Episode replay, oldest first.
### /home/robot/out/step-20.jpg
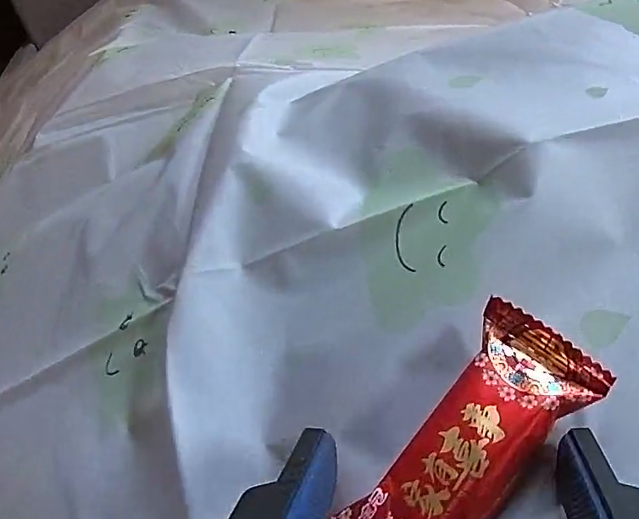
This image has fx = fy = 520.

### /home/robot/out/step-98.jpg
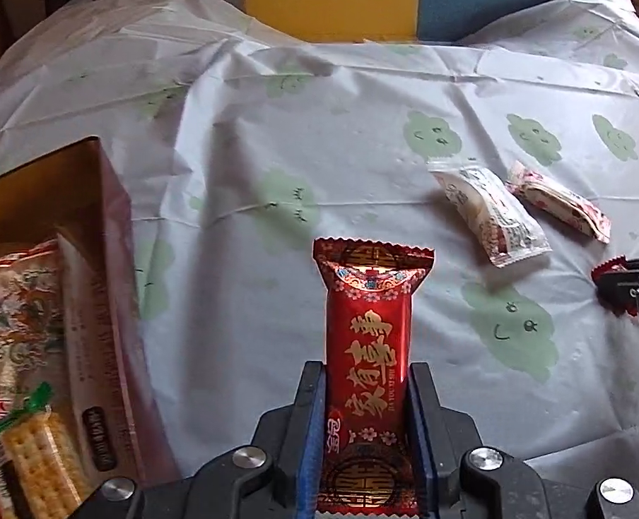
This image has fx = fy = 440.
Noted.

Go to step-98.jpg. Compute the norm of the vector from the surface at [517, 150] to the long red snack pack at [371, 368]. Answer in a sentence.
The Euclidean distance from the surface at [517, 150] to the long red snack pack at [371, 368] measures 27.0 cm.
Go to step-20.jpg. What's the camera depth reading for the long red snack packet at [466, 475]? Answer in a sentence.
Relative to the camera, the long red snack packet at [466, 475] sits at a depth of 10.0 cm.
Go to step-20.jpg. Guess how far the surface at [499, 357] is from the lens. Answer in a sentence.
The camera's distance to the surface at [499, 357] comes out to 11.2 cm.
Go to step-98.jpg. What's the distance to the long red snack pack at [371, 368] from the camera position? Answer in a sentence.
Relative to the camera, the long red snack pack at [371, 368] sits at a depth of 10.6 cm.
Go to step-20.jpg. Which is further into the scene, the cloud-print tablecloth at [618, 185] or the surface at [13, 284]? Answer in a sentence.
When the cloud-print tablecloth at [618, 185] and the surface at [13, 284] are compared by camera distance, the farther is the surface at [13, 284].
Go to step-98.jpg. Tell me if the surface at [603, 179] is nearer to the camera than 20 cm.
No
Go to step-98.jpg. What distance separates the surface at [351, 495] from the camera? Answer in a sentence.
The camera's distance to the surface at [351, 495] comes out to 9.4 cm.
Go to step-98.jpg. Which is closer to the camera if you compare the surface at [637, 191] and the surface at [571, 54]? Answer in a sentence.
Comparing the surface at [637, 191] and the surface at [571, 54], the smaller distance from the camera belongs to the surface at [637, 191].
